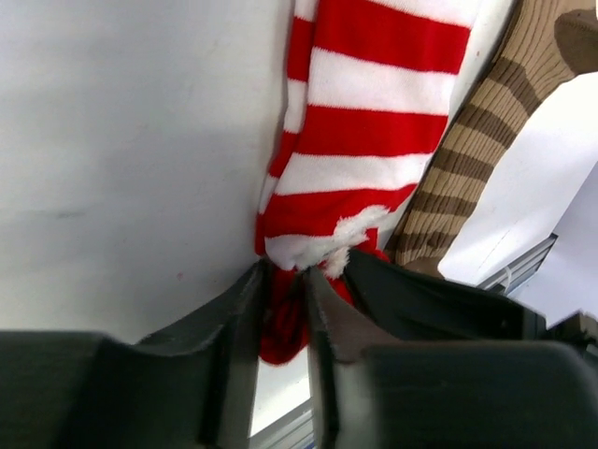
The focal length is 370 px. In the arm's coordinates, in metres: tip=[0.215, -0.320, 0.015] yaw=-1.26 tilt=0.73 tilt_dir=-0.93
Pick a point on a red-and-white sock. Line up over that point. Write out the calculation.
Red-and-white sock: at (375, 65)
Spot straight below the gripper: (283, 270)
Gap right in the picture ≈ 0.034 m
Gap up in the picture ≈ 0.075 m
Picture right, in the arm's axes = (cos(yaw), sin(yaw)) = (cos(-1.26), sin(-1.26)) = (0.306, -0.952)
Picture up, in the arm's axes = (-sin(yaw), cos(yaw)) = (0.952, 0.306)
Move = gap right × picture right + gap up × picture up = 0.034 × (0.306, -0.952) + 0.075 × (0.952, 0.306) = (0.082, -0.009) m
Goal = tip + move = (0.215, -0.320) + (0.082, -0.009) = (0.297, -0.329) m
Length of the move = √(0.082² + (-0.009)²) = 0.082 m
Already lined up (within 0.02 m)? 0.082 ≥ 0.02, so no
